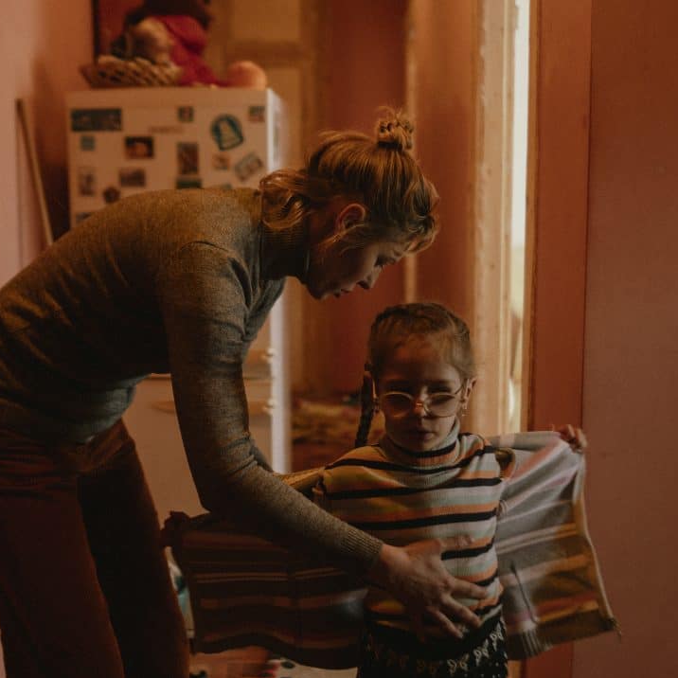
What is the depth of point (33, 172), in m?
2.291
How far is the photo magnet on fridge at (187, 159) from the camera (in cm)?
263.5
